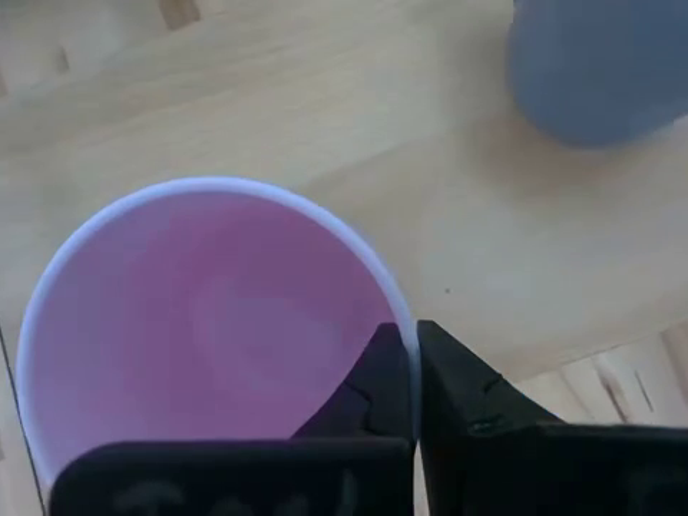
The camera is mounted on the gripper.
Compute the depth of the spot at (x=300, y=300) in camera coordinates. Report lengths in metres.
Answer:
Estimated at 0.141 metres.
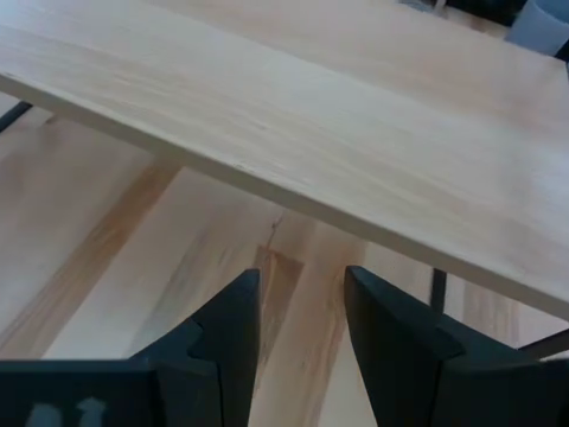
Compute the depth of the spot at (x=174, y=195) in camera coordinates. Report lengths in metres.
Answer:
Estimated at 0.321 metres.
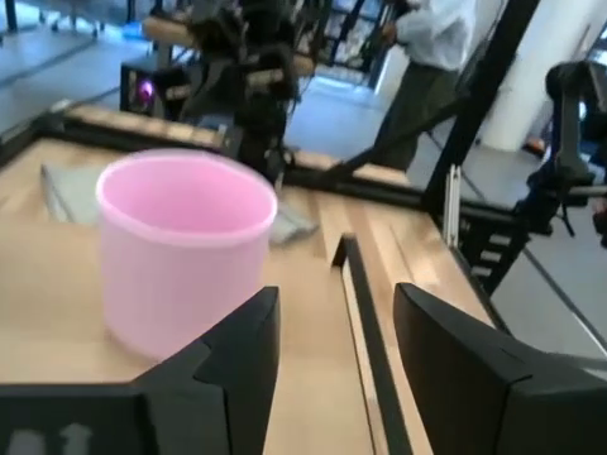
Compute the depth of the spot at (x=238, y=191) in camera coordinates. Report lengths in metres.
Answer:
Estimated at 0.242 metres.
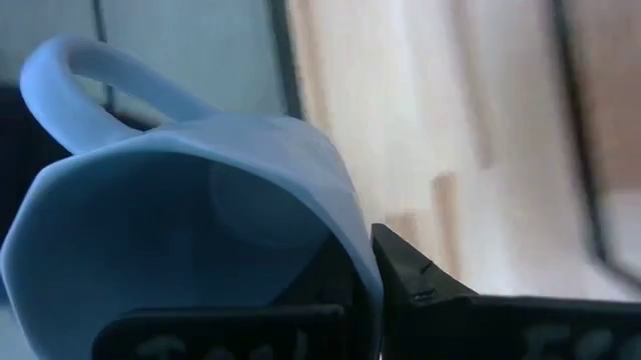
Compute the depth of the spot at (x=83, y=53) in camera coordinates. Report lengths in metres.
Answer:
Estimated at 0.089 metres.
